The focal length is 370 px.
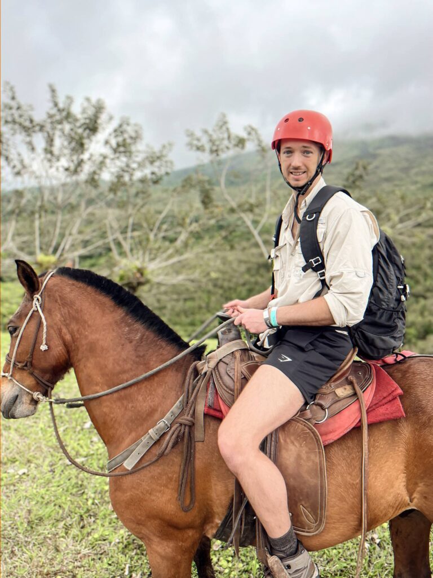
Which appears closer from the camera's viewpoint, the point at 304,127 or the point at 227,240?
the point at 304,127

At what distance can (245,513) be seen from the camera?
2244mm

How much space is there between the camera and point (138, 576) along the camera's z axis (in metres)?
3.25

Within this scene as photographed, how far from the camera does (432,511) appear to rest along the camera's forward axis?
214 cm

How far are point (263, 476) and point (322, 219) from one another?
148cm

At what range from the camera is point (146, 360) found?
2551 millimetres

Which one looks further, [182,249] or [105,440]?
[182,249]

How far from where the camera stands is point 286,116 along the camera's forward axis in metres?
2.38

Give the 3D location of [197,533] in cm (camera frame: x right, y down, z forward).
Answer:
(-12, 154, 232)

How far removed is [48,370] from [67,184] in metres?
22.3

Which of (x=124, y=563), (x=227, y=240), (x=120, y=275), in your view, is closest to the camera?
(x=124, y=563)

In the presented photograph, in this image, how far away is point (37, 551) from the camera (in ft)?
11.7

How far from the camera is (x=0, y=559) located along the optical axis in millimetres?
3518

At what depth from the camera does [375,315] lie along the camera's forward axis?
7.19 feet

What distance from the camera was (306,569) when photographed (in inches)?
81.6

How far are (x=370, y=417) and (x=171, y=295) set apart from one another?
2739 centimetres

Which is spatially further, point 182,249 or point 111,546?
point 182,249

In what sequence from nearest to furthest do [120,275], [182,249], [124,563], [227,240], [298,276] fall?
[298,276], [124,563], [120,275], [182,249], [227,240]

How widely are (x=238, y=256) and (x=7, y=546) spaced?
29525 millimetres

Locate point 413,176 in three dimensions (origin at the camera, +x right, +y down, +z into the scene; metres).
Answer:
(24.70, -14.03, 46.19)

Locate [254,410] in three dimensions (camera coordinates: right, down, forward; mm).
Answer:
(210, 666, 2029)

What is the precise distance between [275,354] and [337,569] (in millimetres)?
2350

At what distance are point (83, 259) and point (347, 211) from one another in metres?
35.8
